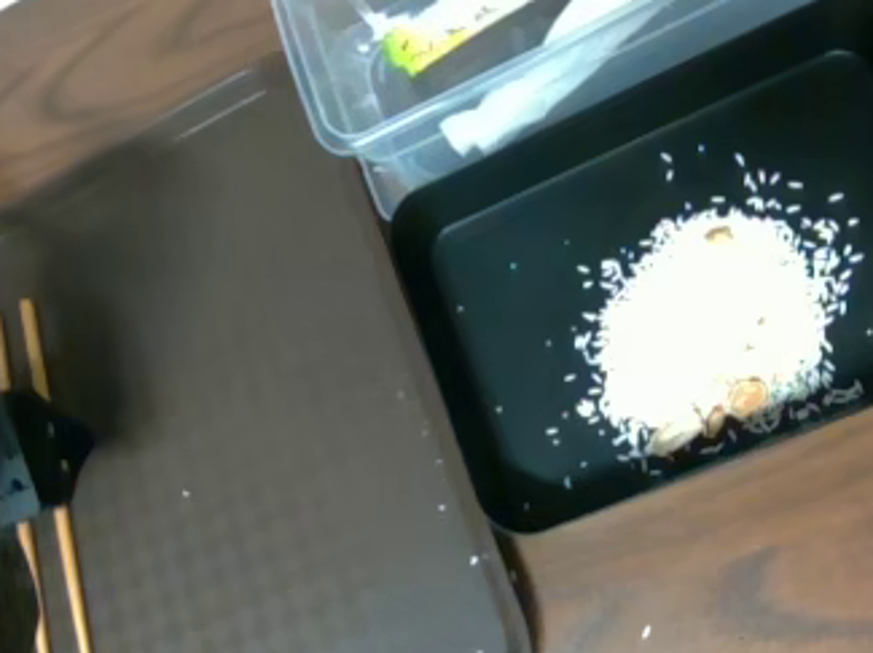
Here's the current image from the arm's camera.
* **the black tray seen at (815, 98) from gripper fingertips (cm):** 41.9
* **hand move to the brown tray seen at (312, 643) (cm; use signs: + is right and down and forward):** [-7.4, 28.5, 26.7]
